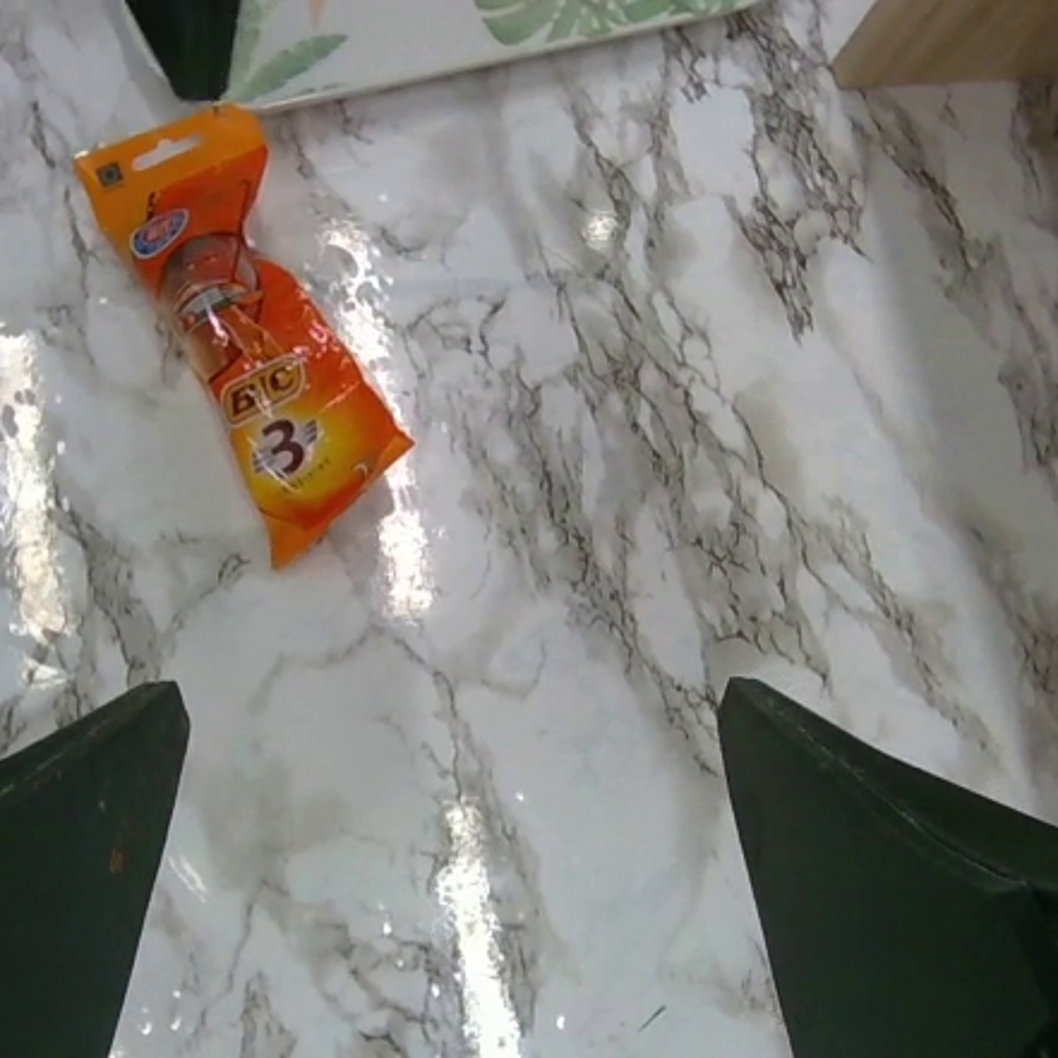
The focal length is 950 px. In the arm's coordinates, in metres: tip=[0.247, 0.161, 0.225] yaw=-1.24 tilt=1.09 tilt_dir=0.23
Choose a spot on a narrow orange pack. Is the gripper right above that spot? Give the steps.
Narrow orange pack: at (173, 190)
Where the gripper would land: (363, 748)
Gap right in the image ≈ -0.077 m
Gap up in the image ≈ 0.209 m
Image right, in the arm's axes = (cos(yaw), sin(yaw)) = (cos(-1.24), sin(-1.24)) = (0.325, -0.946)
Image up, in the arm's axes = (-sin(yaw), cos(yaw)) = (0.946, 0.325)
Move = gap right · image right + gap up · image up = -0.077 · (0.325, -0.946) + 0.209 · (0.946, 0.325) = (0.173, 0.141) m
Target = tip + move = (0.247, 0.161) + (0.173, 0.141) = (0.420, 0.302) m
Length of the move = √(0.173² + 0.141²) = 0.223 m
Lined up (within 0.02 m)? 0.223 ≥ 0.02, so no
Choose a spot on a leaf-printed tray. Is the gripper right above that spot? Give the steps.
Leaf-printed tray: at (301, 49)
Where the gripper would land: (363, 748)
Gap right in the image ≈ -0.032 m
Gap up in the image ≈ 0.292 m
Image right, in the arm's axes = (cos(yaw), sin(yaw)) = (cos(-1.24), sin(-1.24)) = (0.325, -0.946)
Image up, in the arm's axes = (-sin(yaw), cos(yaw)) = (0.946, 0.325)
Move = gap right · image right + gap up · image up = -0.032 · (0.325, -0.946) + 0.292 · (0.946, 0.325) = (0.266, 0.125) m
Target = tip + move = (0.247, 0.161) + (0.266, 0.125) = (0.513, 0.286) m
Length of the move = √(0.266² + 0.125²) = 0.294 m
Lined up (within 0.02 m)? 0.294 ≥ 0.02, so no
